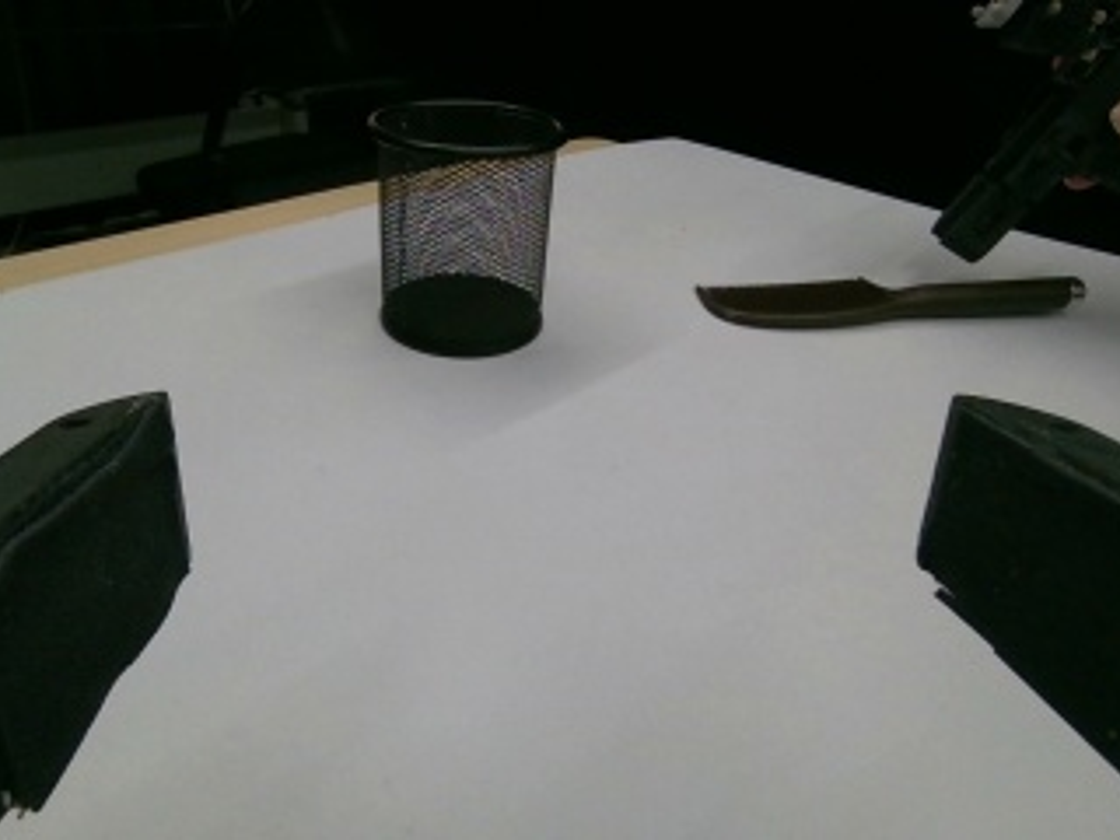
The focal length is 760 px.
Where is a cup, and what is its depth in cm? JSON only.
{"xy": [449, 264], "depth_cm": 33.7}
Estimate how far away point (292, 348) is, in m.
0.36
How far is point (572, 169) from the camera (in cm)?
63.2
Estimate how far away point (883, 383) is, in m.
0.37
